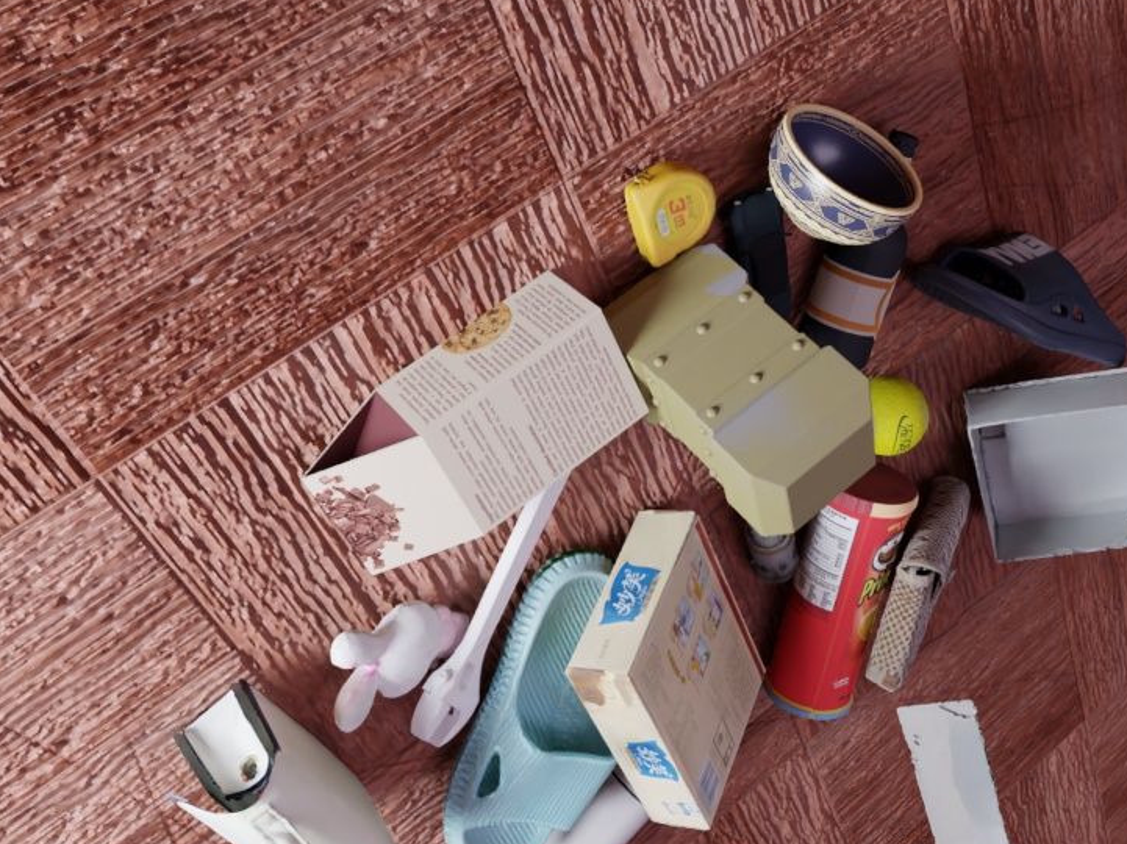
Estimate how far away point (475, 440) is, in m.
0.894
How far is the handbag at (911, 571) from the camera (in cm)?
124.8
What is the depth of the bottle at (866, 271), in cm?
108.5
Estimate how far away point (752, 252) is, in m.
1.026
